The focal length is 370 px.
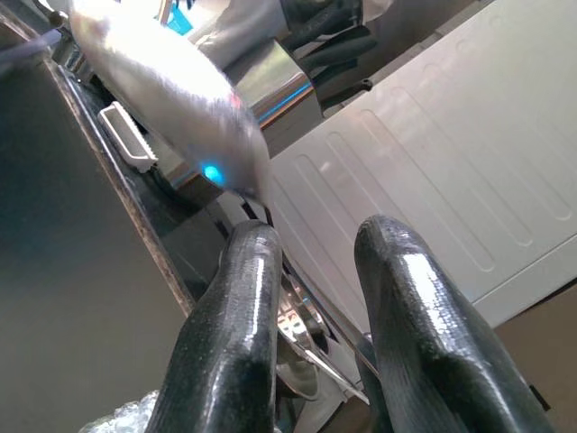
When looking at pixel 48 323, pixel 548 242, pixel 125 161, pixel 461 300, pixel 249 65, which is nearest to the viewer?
pixel 461 300

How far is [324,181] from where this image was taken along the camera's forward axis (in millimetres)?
731

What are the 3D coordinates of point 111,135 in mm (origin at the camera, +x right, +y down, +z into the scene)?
(-198, -87, 394)

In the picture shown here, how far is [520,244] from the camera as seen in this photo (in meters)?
0.649

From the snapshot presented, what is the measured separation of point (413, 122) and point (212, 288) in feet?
2.344

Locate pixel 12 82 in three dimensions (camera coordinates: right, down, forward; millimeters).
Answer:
(-305, -145, 391)

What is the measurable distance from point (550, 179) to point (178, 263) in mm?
664

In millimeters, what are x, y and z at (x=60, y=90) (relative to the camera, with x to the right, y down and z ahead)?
(-248, -134, 385)

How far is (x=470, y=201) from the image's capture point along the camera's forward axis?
673 mm

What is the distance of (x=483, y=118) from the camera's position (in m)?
0.688

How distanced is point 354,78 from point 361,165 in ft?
0.768

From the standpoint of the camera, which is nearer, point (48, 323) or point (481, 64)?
point (48, 323)

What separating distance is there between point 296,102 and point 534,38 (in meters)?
0.549

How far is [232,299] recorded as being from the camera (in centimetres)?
6.4

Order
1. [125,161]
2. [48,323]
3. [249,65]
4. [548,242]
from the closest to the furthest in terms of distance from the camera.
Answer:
[48,323] → [125,161] → [249,65] → [548,242]

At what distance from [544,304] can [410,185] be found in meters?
0.340

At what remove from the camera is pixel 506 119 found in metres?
0.681

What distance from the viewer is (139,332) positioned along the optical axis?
325 mm

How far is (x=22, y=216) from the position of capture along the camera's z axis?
360mm

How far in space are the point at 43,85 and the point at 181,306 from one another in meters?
0.285

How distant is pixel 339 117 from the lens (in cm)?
73.2

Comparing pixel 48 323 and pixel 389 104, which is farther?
pixel 389 104

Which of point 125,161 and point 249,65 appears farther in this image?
point 249,65
